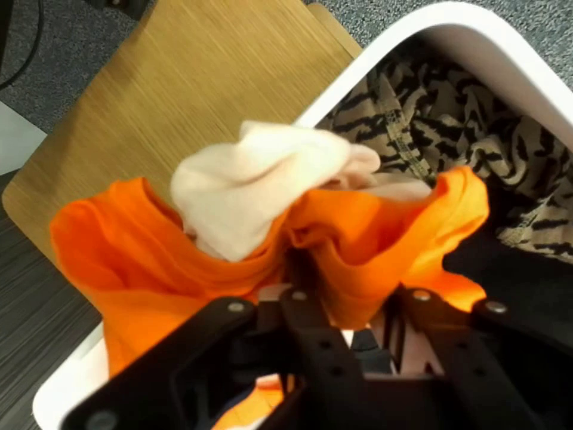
- What depth does the camera see the point at (x=509, y=105) at, in millimeters? No need to be exact. Use a full sentence.
- Measured from the camera, the point at (x=509, y=105) is 198 mm away.
- If I'm looking through this camera, how far away is the point at (x=360, y=25), in millimeters? No need to be exact. Use a full sentence.
- By my estimate, the point at (x=360, y=25) is 895 mm from the camera.
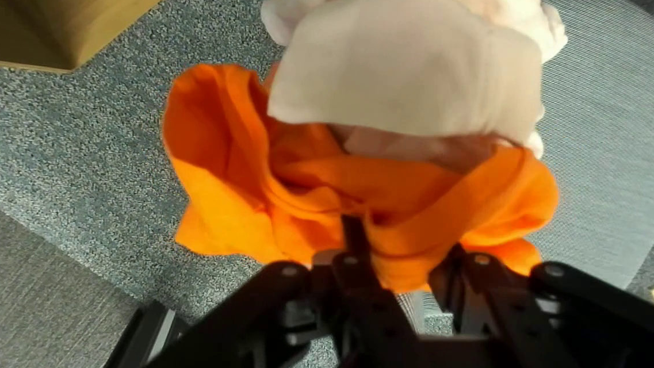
- What depth does the camera see the point at (x=36, y=273) at, in millimeters? No need to be exact. Use a full sentence.
- Measured from the camera, the point at (x=36, y=273) is 961 mm away.
- If I'm looking through this camera, how far away is the point at (x=171, y=256), in millimeters? No need to be exact. Use a full sentence.
- By my estimate, the point at (x=171, y=256) is 995 mm from the camera.
